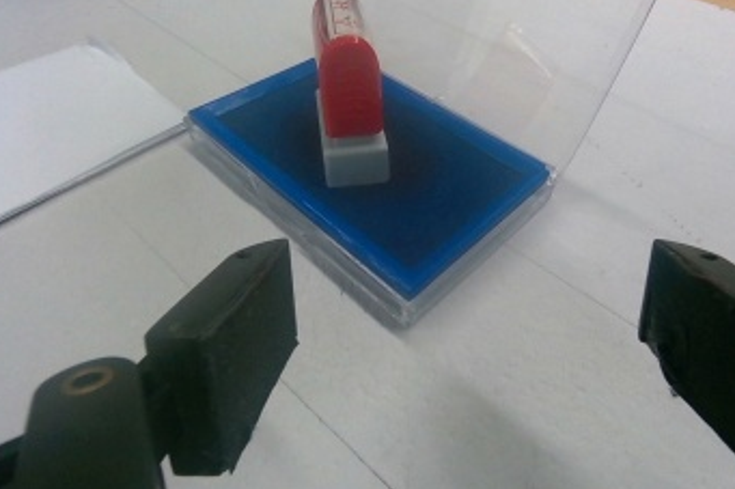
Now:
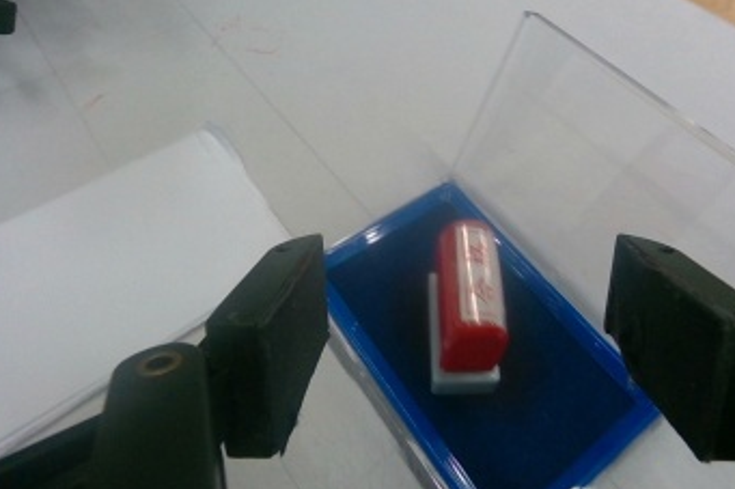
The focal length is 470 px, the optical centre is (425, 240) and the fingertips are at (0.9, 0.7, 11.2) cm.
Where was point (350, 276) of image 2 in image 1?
[240, 118]
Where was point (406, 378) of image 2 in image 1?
[301, 179]
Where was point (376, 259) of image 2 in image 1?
[264, 104]
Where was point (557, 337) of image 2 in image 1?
[445, 138]
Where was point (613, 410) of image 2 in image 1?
[503, 182]
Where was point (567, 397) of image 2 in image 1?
[460, 176]
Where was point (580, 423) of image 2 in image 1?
[474, 191]
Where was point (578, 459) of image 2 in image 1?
[474, 213]
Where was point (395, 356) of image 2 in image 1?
[293, 170]
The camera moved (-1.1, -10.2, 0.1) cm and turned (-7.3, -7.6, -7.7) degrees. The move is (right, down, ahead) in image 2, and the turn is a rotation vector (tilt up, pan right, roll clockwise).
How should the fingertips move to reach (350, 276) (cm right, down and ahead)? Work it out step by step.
Match in image 1: (240, 118)
Lens distortion: small
Without the rotation = (240, 118) rotated by (7.3, 7.6, 7.7) degrees = (324, 38)
Parallax in y = 38 - 276 = -238 px
Pixels from centre = 38 - 240 = -202 px
Depth = (focal length * move down - pixels from centre * move ahead) / parallax = (470 * (-10.2) - (-202) * 0.1) / (-238) = (-4794 - (-20.2)) / (-238) = -4773.8 / (-238) = 20.1 cm
Right of the camera = (x - centre x) * depth / focal length = (350 - 425) * 20.1 / 470 = -3.2 cm
Down from the camera = (y - centre y) * depth / focal length = (276 - 240) * 20.1 / 470 = 1.5 cm
Offset = (right, down, depth) - fingertips = (-3.2, 1.5, 20.1) - (0.9, 0.7, 11.2) = (-4.1, 0.8, 8.9) cm
Between the fingers? no
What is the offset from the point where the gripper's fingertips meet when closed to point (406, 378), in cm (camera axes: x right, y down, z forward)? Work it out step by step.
Match in image 1: (301, 179)
Lens distortion: small
Without the rotation = (301, 179) rotated by (7.3, 7.6, 7.7) degrees = (377, 107)
Parallax in y = 107 - 378 = -271 px
Pixels from centre = 107 - 240 = -133 px
Depth = (focal length * move down - pixels from centre * move ahead) / parallax = (470 * (-10.2) - (-133) * 0.1) / (-271) = (-4794 - (-13.3)) / (-271) = -4780.7 / (-271) = 17.6 cm
Right of the camera = (x - centre x) * depth / focal length = (406 - 425) * 17.6 / 470 = -0.7 cm
Down from the camera = (y - centre y) * depth / focal length = (378 - 240) * 17.6 / 470 = 5.2 cm
Offset = (right, down, depth) - fingertips = (-0.7, 5.2, 17.6) - (0.9, 0.7, 11.2) = (-1.6, 4.5, 6.4) cm
Between the fingers? no
